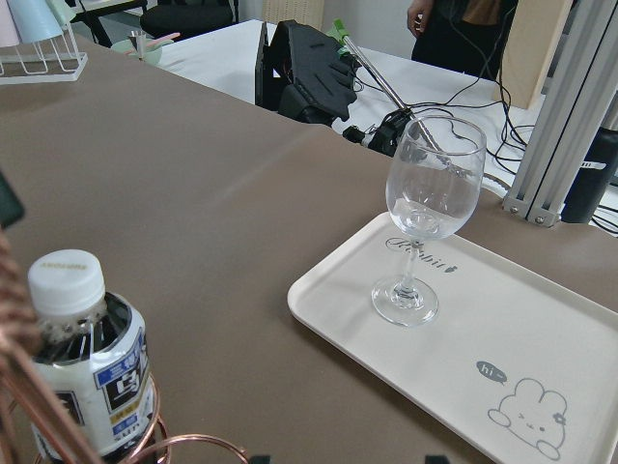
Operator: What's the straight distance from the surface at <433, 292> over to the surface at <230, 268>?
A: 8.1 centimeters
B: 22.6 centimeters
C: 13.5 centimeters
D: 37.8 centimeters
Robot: B: 22.6 centimeters
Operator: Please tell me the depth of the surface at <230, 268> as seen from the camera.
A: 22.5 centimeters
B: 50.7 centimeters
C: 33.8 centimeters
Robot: B: 50.7 centimeters
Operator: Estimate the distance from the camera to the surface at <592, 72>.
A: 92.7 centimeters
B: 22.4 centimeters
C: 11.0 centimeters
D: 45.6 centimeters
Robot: D: 45.6 centimeters
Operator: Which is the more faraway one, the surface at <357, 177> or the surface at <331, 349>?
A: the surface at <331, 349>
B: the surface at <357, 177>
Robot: B: the surface at <357, 177>
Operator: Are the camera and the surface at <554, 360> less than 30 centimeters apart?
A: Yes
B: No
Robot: B: No
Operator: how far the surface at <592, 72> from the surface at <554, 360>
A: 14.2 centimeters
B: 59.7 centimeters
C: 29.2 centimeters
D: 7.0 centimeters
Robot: C: 29.2 centimeters
